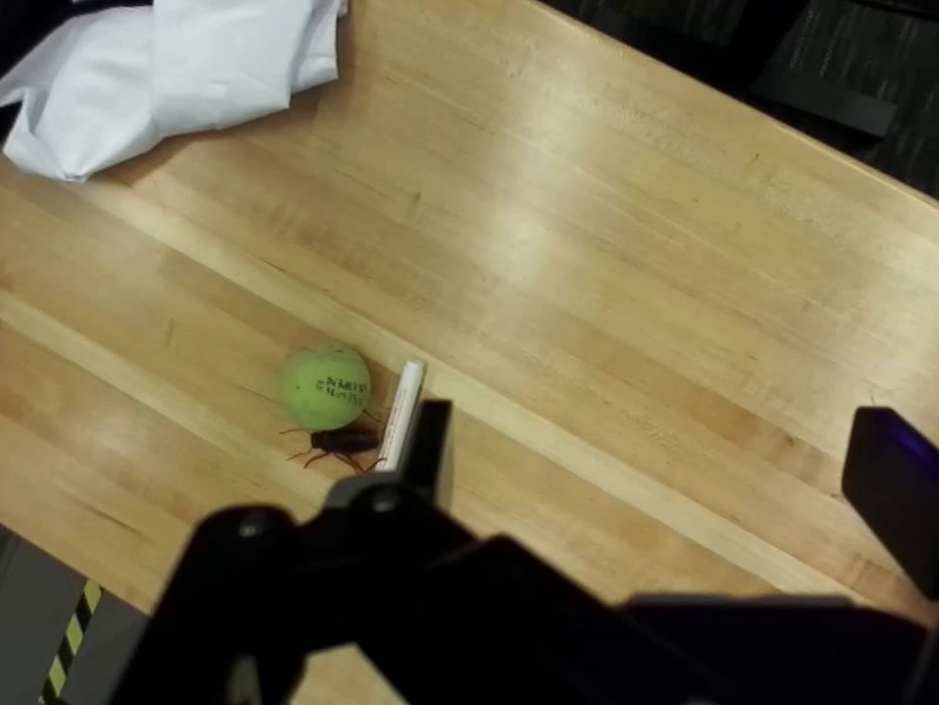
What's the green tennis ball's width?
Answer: 6 centimeters
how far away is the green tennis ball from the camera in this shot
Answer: 50 centimeters
